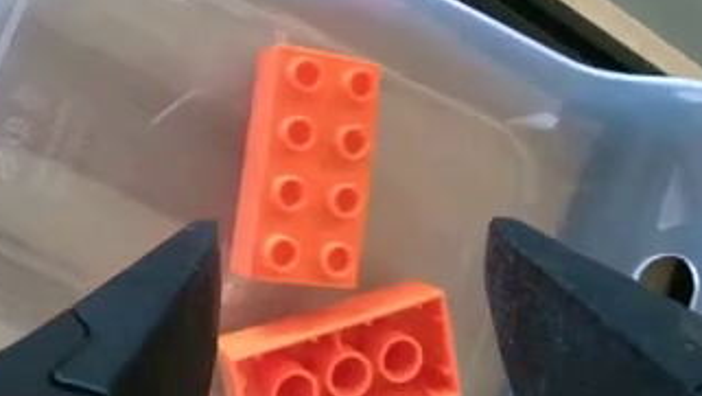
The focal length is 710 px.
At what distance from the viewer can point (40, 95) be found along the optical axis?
19.1 centimetres

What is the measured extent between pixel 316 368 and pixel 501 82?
0.375 ft

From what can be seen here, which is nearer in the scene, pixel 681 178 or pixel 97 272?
pixel 97 272

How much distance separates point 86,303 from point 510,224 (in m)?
0.060

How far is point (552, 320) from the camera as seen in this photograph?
8.7 centimetres

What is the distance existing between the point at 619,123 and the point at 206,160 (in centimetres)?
14.0

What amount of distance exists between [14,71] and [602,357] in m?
0.171

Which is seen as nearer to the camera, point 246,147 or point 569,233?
point 246,147

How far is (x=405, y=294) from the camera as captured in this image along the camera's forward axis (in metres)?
0.213

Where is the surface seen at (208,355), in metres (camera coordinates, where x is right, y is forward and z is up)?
(-0.019, 0.095, -0.021)

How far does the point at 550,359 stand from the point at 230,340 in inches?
5.22

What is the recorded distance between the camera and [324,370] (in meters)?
0.202

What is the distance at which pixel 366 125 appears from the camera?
20.4 centimetres

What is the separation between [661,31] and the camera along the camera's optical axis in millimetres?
1491

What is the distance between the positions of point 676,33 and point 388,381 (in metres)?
1.513

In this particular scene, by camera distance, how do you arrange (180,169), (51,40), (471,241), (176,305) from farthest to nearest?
(471,241) > (180,169) > (51,40) > (176,305)

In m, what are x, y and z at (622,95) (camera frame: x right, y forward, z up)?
(0.079, 0.212, 0.031)

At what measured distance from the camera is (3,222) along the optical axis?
0.190 metres

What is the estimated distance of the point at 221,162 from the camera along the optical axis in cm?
21.6

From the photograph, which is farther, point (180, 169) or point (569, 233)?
point (569, 233)

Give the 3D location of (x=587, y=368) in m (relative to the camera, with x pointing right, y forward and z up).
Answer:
(0.025, 0.080, -0.018)

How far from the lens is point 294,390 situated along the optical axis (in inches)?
7.96

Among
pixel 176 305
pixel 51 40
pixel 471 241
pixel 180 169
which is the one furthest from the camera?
pixel 471 241
